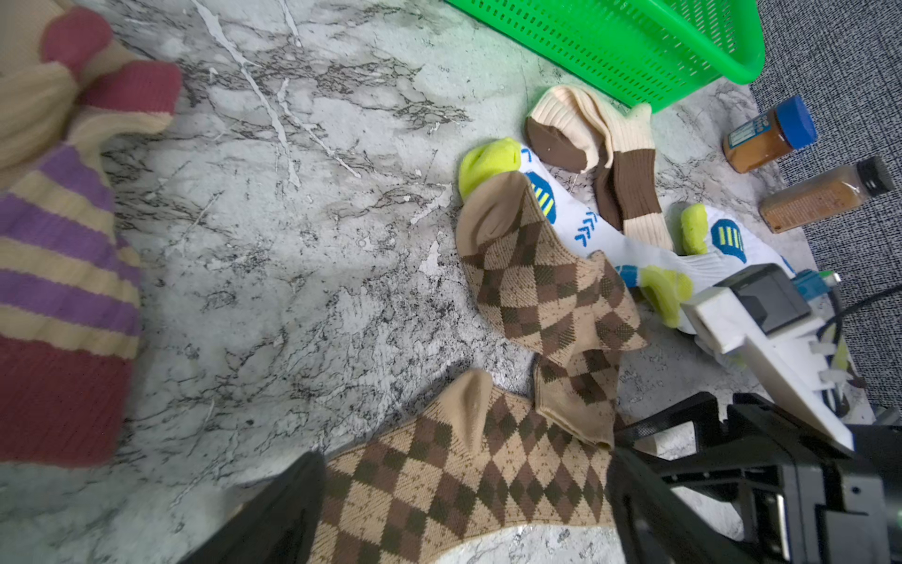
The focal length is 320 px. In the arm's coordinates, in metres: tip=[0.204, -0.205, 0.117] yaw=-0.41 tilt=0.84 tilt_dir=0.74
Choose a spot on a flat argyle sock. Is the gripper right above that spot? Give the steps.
Flat argyle sock: at (464, 478)
Going straight down, the gripper lands at: (386, 424)
Offset right in the picture ~ 0.047 m
Offset up in the picture ~ -0.031 m
Picture right, in the arm's axes = (cos(yaw), sin(yaw)) = (cos(-0.41), sin(-0.41)) = (0.917, -0.399)
Picture up, in the arm's axes = (-sin(yaw), cos(yaw)) = (0.399, 0.917)
Move = offset right * picture right + offset up * picture up = 0.047 * (0.917, -0.399) + (-0.031) * (0.399, 0.917) = (0.031, -0.047) m
Goal = tip + move = (0.204, -0.205) + (0.031, -0.047) = (0.235, -0.252) m
Distance to move = sqrt(0.031**2 + (-0.047)**2) = 0.056 m
Lined up (within 0.02 m)? 0.056 >= 0.02, so no
